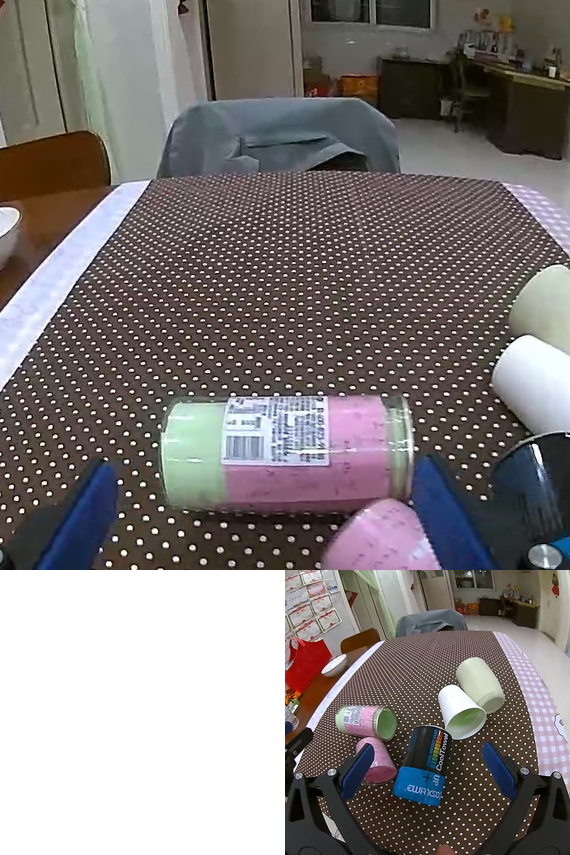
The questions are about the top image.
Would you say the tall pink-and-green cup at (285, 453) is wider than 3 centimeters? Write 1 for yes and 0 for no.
1
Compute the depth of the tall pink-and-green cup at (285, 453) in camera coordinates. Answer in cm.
The range from the camera to the tall pink-and-green cup at (285, 453) is 22.9 centimeters.
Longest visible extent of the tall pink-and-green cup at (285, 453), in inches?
The actual length of the tall pink-and-green cup at (285, 453) is close to 5.1 inches.
